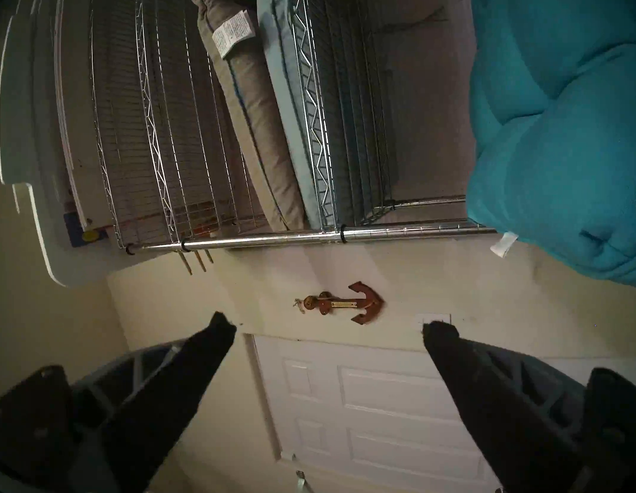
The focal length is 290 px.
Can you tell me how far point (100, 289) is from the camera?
5.806 feet

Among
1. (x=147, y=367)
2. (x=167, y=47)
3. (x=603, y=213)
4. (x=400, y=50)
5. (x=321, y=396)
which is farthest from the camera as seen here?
(x=321, y=396)

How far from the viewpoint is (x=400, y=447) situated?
3.830ft

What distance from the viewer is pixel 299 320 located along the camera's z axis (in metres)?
1.189

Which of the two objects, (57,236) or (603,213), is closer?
(603,213)

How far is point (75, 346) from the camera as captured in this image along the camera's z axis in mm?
1581

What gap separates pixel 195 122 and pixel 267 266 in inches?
24.42

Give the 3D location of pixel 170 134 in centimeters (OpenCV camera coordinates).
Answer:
(-34.1, -26.0, 64.6)

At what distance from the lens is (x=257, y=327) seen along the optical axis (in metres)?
1.306

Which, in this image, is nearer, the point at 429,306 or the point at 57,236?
the point at 57,236

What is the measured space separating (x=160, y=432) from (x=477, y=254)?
936mm

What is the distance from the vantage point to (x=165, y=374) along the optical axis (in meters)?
0.075

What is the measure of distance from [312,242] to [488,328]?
2.389 ft

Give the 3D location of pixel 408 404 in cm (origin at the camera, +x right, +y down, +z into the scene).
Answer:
(36.7, 64.0, 109.9)

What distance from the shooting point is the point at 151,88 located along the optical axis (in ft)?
1.955

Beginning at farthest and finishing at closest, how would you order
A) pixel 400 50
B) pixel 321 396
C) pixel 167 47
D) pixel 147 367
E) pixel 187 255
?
1. pixel 187 255
2. pixel 321 396
3. pixel 400 50
4. pixel 167 47
5. pixel 147 367

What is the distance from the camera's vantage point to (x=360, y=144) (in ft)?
2.171

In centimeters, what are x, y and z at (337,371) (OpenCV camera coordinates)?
(8.4, 53.6, 120.8)

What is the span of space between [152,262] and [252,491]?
1.631m

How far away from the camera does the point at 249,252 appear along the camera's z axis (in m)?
1.220

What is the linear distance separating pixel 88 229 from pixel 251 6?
2.115 feet

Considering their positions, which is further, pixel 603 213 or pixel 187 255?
pixel 187 255

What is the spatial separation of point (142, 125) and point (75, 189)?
0.280 m
